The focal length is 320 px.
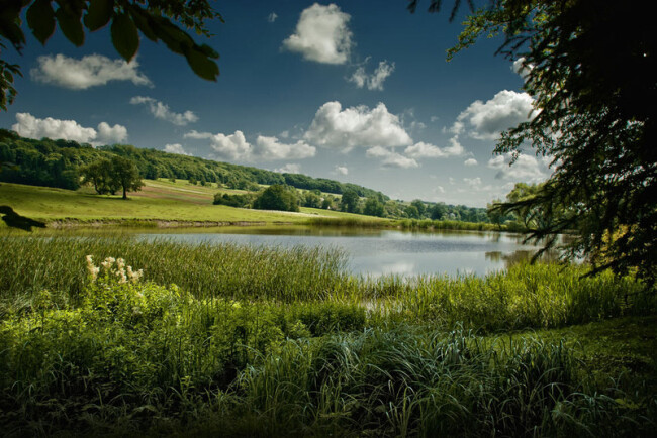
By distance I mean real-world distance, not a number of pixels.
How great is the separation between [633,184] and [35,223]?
601 cm

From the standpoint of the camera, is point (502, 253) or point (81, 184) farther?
point (81, 184)

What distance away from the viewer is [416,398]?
3.29 m

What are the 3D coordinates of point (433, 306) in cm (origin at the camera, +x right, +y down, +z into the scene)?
(287, 240, 884)

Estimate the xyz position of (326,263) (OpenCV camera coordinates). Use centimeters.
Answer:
(-6, 186, 1333)

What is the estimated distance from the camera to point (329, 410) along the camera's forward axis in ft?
10.8

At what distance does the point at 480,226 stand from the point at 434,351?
70.2 m

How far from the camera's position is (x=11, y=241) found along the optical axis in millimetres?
13078

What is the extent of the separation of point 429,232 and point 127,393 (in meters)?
61.6

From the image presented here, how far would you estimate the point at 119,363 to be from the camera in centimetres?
384

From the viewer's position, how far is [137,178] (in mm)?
64875

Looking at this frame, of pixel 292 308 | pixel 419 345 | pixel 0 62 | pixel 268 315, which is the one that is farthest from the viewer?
pixel 292 308

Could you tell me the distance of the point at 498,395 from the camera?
3.41 metres

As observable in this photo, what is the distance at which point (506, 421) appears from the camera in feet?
10.7

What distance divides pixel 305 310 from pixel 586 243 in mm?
5208

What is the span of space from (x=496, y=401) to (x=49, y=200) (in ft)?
214

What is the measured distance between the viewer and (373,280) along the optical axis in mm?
13586

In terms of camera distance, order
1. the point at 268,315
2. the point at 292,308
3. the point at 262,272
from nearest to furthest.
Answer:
the point at 268,315, the point at 292,308, the point at 262,272

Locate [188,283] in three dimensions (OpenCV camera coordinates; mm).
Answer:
(-4884, 2239, 11242)

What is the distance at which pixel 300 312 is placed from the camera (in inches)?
279

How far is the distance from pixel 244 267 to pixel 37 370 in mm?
8699

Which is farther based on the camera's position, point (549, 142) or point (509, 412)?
point (549, 142)
